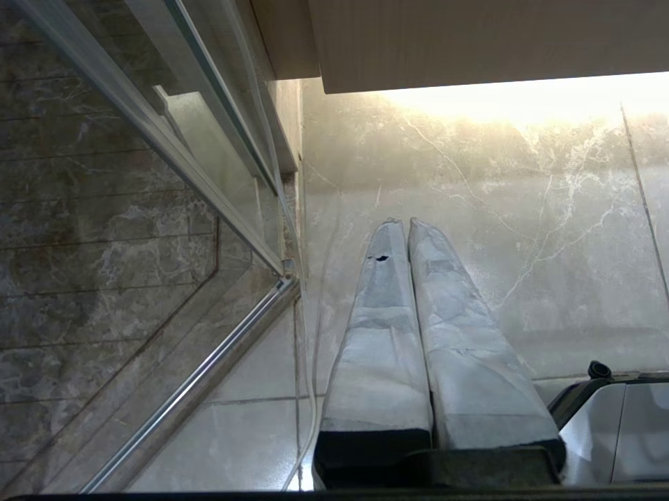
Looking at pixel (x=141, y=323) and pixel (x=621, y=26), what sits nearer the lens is pixel (x=621, y=26).
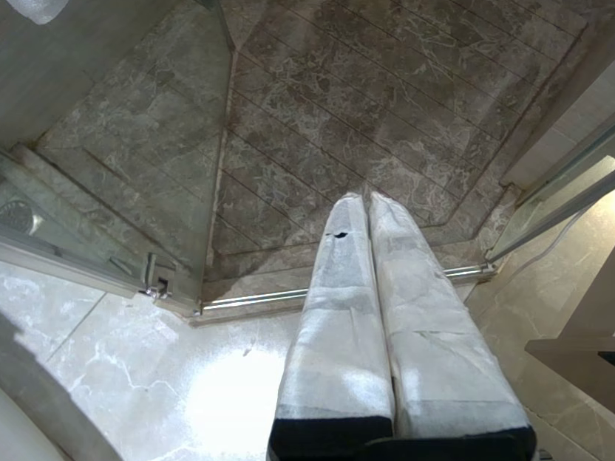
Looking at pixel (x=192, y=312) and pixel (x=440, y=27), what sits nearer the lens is pixel (x=192, y=312).
